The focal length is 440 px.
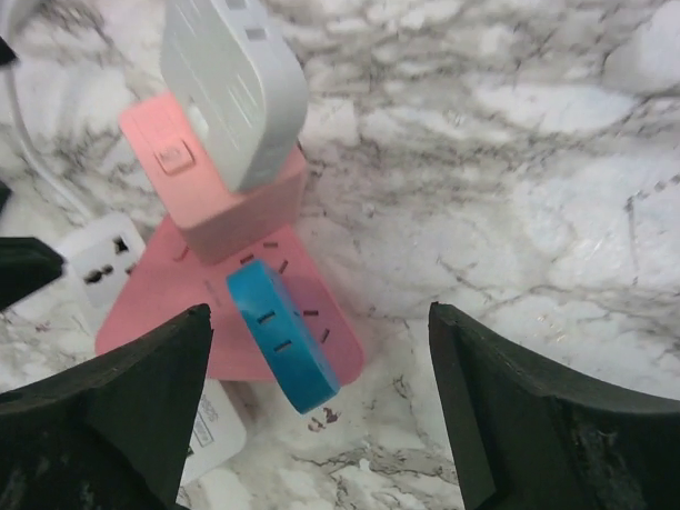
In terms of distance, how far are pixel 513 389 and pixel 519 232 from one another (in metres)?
0.165

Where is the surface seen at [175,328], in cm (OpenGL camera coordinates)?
(-4.6, -2.1, -12.2)

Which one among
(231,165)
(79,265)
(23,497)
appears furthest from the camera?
(79,265)

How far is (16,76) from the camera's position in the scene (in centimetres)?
32.2

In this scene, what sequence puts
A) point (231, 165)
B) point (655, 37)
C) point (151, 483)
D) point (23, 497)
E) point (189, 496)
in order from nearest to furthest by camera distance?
1. point (23, 497)
2. point (151, 483)
3. point (231, 165)
4. point (655, 37)
5. point (189, 496)

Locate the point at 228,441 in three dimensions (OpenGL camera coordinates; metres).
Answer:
(-0.061, -0.102, -0.235)

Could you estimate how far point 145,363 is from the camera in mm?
98

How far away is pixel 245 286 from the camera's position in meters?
0.169

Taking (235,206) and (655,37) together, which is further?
(655,37)

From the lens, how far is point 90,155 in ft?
0.993

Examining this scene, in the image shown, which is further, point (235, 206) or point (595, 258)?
point (595, 258)

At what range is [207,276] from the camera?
8.78 inches

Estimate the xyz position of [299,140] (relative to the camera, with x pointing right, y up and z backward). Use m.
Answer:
(-0.024, 0.069, -0.262)

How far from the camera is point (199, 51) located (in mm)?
142

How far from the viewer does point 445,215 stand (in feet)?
0.785

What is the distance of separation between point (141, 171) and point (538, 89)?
0.813 feet

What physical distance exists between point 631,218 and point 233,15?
0.204 meters

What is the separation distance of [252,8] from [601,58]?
0.184 m

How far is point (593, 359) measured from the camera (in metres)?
0.218

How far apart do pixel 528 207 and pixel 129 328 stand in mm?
213

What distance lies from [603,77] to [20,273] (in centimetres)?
26.1

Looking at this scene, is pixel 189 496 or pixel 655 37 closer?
pixel 655 37

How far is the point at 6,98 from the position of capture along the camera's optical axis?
324 mm
